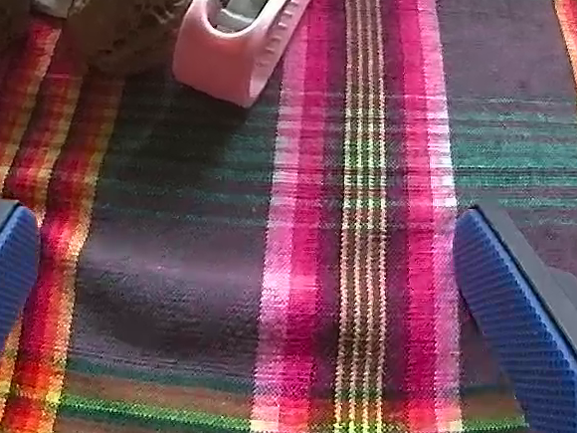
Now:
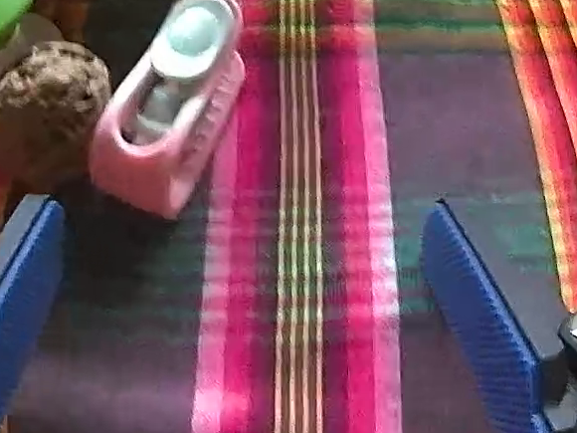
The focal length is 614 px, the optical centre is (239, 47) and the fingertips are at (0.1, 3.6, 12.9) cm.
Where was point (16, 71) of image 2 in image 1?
out of view
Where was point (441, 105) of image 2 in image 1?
[491, 33]
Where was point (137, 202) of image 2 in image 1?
[214, 90]
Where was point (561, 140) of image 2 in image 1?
out of view
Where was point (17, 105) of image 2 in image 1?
out of view
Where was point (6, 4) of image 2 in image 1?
out of view
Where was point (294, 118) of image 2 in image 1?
[359, 32]
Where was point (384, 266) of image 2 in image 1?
[442, 165]
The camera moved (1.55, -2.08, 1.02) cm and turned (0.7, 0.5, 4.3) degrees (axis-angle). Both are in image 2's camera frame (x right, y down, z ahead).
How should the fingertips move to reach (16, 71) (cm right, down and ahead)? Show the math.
In image 1: out of view, so can't triangulate
Depth: about 12.0 cm
Right of the camera: about -4.6 cm
Down from the camera: about 0.5 cm
From the fingertips = (right, down, depth) - fingertips = (-4.6, 0.5, 12.0) - (0.1, 3.6, 12.9) = (-4.7, -3.1, -0.9) cm
Would closing now pinch that exact spot? no
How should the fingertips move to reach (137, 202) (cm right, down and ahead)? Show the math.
In image 1: (214, 90)
Lens distortion: small
Without the rotation = (214, 90) rotated by (-0.7, -0.5, -4.3) degrees = (212, 100)
Parallax in y = 100 - 202 = -102 px
Pixels from centre = 100 - 47 = 53 px
Depth = (focal length * move down - pixels from centre * move ahead) / parallax = (614 * (-2.08) - 53 * 1.02) / (-102) = (-1277.12 - 54.06) / (-102) = -1331.18 / (-102) = 13.1 cm
Right of the camera = (x - centre x) * depth / focal length = (137 - 239) * 13.1 / 614 = -2.2 cm
Down from the camera = (y - centre y) * depth / focal length = (202 - 47) * 13.1 / 614 = 3.3 cm
From the fingertips = (right, down, depth) - fingertips = (-2.2, 3.3, 13.1) - (0.1, 3.6, 12.9) = (-2.3, -0.3, 0.2) cm
Would closing now pinch that exact spot? maybe
